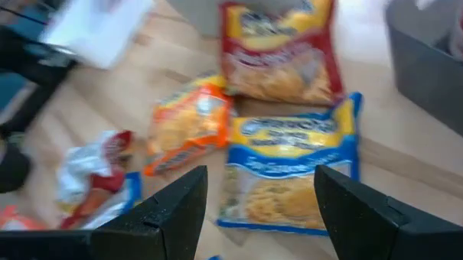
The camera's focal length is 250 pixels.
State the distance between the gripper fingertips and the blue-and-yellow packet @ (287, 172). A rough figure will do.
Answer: Distance is 3 in.
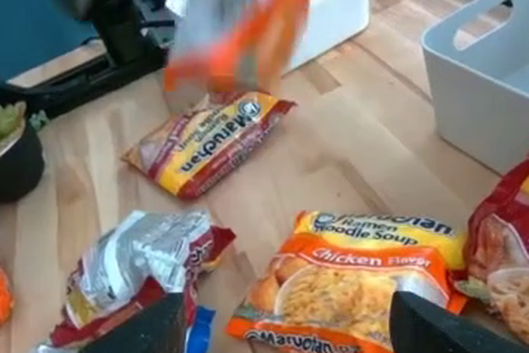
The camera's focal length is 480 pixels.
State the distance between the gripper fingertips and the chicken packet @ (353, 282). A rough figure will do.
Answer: Distance is 6 in.
